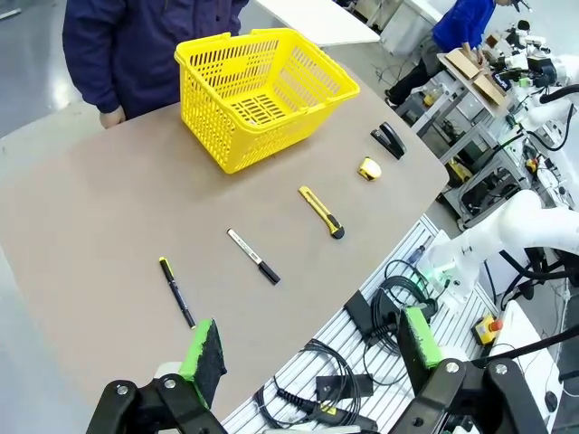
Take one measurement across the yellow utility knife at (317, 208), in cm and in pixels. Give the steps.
Actual size: about 14.6 cm
Edge pixels: (300, 187), (342, 237)
Size in the image = sqrt((342 - 300)^2 + (237 - 187)^2) = 65 px
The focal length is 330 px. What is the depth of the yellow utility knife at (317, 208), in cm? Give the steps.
Distance from the camera = focal length * actual size / size in the image = 330 * 14.6 / 65 = 74.1 cm
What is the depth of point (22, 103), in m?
1.46
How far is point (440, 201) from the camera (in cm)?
252.2
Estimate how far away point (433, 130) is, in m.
2.94
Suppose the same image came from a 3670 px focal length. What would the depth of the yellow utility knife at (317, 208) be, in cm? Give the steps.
Distance from the camera = focal length * actual size / size in the image = 3670 * 14.6 / 65 = 824.3 cm
